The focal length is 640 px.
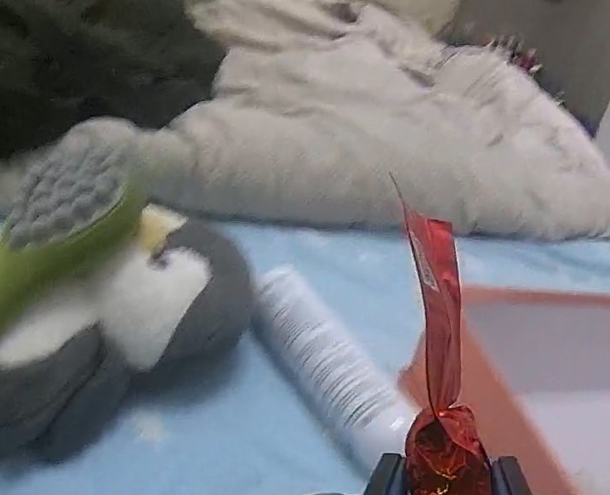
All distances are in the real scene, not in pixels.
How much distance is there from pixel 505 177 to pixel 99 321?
2.014 ft

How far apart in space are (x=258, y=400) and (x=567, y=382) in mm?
301

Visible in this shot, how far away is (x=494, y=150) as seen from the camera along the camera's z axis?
1.012 metres

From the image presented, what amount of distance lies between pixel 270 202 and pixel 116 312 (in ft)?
0.998

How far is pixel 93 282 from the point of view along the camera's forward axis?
1.398 ft

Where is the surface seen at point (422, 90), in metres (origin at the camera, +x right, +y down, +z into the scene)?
(0.189, -0.267, 1.046)

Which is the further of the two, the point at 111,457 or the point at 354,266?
the point at 354,266

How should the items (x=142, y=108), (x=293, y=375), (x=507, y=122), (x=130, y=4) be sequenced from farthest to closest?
(x=507, y=122) → (x=130, y=4) → (x=142, y=108) → (x=293, y=375)

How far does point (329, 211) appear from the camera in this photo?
72.3 cm

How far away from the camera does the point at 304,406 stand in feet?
1.633

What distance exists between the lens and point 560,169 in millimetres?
1057

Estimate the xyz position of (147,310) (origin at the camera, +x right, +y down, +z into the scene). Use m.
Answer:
(-0.109, 0.041, 0.430)

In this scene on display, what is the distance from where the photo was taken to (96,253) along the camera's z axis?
41.6cm

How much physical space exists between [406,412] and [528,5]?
2015 millimetres

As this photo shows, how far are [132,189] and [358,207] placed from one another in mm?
344

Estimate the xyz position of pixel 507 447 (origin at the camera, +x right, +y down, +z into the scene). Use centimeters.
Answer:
(12.4, 12.5, 36.9)

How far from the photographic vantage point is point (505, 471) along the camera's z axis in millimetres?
123

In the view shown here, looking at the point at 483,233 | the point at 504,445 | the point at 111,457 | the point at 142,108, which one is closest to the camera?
the point at 504,445

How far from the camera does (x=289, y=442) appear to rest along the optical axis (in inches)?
18.20

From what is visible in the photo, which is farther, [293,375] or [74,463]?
[293,375]

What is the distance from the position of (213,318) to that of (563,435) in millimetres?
328

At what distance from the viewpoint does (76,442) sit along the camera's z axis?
40.3 cm

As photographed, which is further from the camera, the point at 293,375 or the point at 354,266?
the point at 354,266
